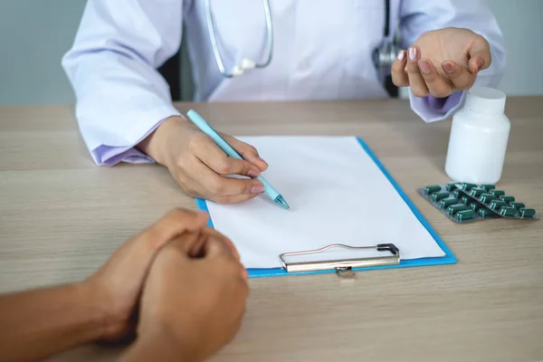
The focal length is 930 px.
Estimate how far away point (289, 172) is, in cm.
106.2
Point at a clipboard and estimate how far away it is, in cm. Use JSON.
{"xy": [355, 263], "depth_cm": 88.2}
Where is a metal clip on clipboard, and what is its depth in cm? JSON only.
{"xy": [345, 262], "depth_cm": 87.9}
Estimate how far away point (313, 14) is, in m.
1.296
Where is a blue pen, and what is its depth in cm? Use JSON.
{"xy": [233, 155], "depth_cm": 99.2}
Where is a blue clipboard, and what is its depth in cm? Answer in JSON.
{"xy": [401, 264], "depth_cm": 89.3}
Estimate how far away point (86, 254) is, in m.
0.883
